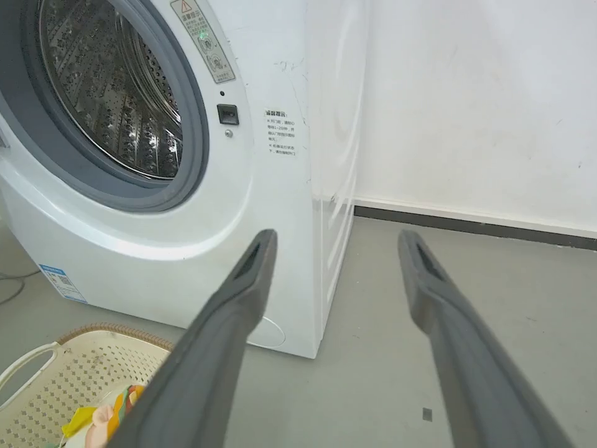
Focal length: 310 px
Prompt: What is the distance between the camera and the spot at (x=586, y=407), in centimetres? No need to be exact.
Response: 49

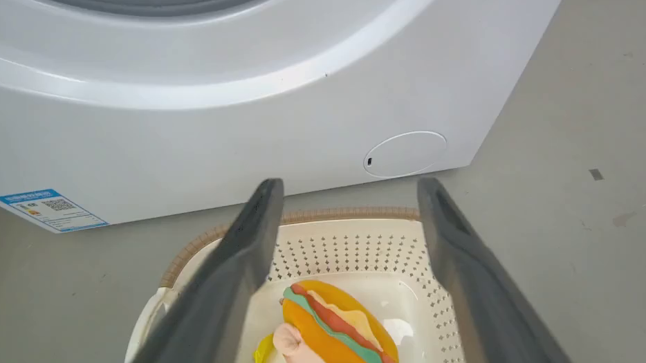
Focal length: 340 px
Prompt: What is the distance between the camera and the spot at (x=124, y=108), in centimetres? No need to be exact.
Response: 31

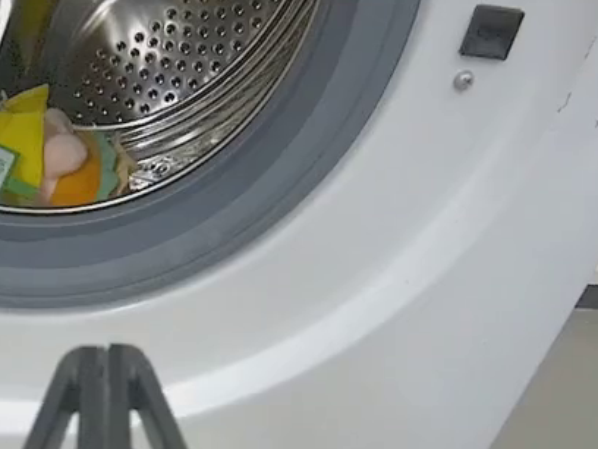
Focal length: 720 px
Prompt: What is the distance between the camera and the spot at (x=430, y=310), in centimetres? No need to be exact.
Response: 41

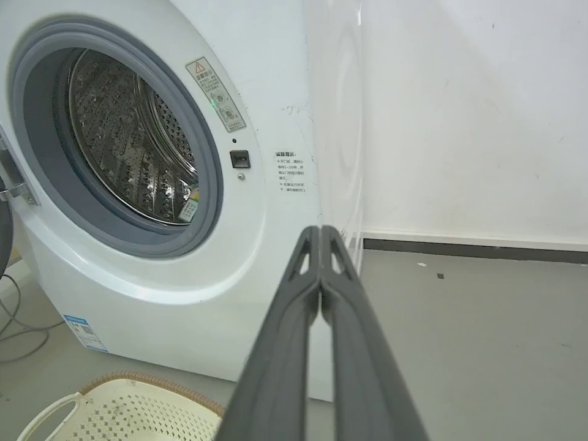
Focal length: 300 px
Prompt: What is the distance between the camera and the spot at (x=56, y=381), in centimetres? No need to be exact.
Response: 69

